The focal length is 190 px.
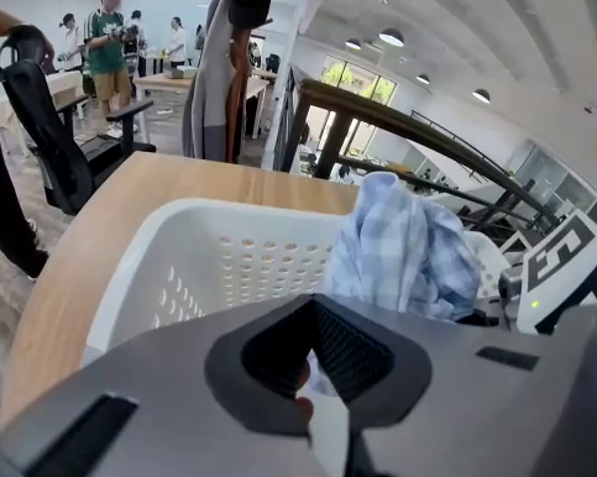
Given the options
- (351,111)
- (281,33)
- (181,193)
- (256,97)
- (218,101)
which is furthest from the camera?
(281,33)

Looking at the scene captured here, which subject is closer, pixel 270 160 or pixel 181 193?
pixel 181 193

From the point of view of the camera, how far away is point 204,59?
0.437m

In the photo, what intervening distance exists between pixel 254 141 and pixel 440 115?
6717 mm

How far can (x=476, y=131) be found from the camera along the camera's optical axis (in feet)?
11.585

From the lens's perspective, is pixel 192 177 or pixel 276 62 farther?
pixel 276 62

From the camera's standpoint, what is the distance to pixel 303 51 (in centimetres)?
394.3

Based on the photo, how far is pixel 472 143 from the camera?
3.765m

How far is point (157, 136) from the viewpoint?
1659 mm

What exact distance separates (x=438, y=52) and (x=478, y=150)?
3.295 m

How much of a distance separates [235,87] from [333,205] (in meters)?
0.610

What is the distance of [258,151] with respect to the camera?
1.950m

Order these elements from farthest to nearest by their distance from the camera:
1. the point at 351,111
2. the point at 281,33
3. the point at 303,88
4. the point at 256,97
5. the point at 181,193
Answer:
the point at 281,33 > the point at 256,97 > the point at 351,111 > the point at 303,88 > the point at 181,193

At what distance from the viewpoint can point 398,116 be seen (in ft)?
1.647

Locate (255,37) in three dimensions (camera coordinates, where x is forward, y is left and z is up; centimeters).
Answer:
(321.3, 131.1, 528.8)

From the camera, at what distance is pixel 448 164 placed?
15.009 ft

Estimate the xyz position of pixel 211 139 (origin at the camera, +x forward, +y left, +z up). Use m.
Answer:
(0.687, 0.378, 0.411)

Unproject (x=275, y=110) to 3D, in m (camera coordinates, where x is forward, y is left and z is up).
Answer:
(3.051, 0.494, 2.440)

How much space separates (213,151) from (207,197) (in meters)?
0.491

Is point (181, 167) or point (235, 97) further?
point (235, 97)

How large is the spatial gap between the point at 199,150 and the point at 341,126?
0.607 meters

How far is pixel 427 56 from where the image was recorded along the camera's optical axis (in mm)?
3258

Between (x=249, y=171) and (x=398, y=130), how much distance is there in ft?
1.792
